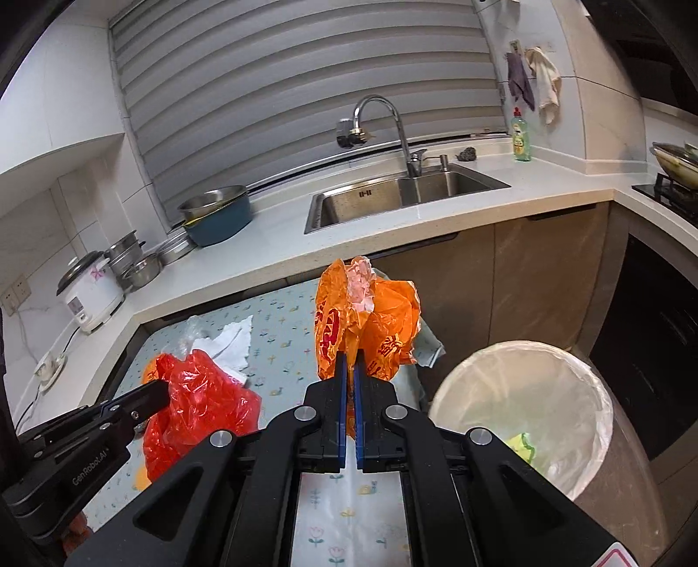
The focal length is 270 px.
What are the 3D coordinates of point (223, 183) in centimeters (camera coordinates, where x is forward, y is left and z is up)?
(101.7, 55.4, 48.1)

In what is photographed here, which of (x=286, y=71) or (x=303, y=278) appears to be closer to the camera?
(x=303, y=278)

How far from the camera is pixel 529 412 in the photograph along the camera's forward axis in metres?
0.365

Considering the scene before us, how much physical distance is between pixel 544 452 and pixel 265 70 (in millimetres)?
1382

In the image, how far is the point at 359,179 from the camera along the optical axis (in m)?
1.015

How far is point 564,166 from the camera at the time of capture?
26.81 inches

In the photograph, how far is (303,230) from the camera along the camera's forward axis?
689 millimetres

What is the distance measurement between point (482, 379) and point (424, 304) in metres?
0.336

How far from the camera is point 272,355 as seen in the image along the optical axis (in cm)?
42.8

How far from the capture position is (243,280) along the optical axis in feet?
1.915

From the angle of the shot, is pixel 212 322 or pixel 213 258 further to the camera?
pixel 213 258

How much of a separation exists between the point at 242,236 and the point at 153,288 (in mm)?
359

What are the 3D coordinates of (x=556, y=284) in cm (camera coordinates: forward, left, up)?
(68.4, -65.7, 3.0)

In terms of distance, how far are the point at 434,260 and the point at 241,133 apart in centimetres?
91.2

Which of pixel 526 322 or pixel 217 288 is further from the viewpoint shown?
pixel 526 322

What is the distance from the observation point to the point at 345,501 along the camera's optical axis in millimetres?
214

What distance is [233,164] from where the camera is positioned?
0.976 metres

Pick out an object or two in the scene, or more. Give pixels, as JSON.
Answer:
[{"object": "orange bag", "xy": [371, 323]}]
